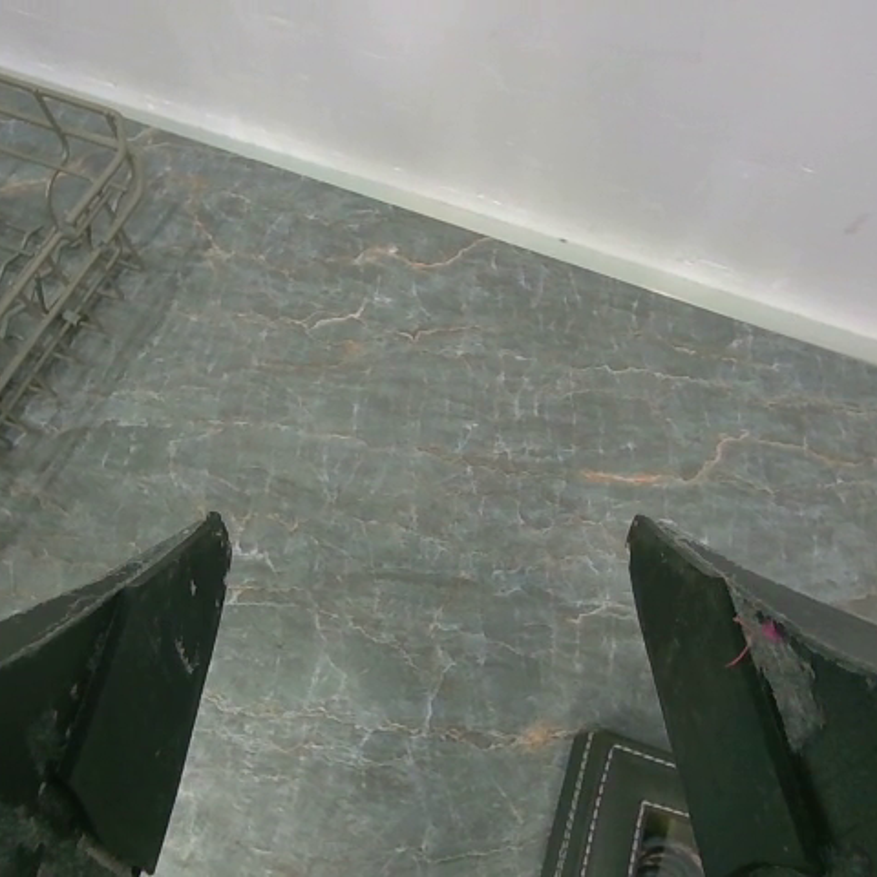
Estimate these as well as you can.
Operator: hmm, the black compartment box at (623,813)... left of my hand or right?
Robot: Easy: right.
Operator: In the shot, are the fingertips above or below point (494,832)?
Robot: In the shot, the fingertips are above point (494,832).
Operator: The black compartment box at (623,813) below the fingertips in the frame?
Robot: Yes.
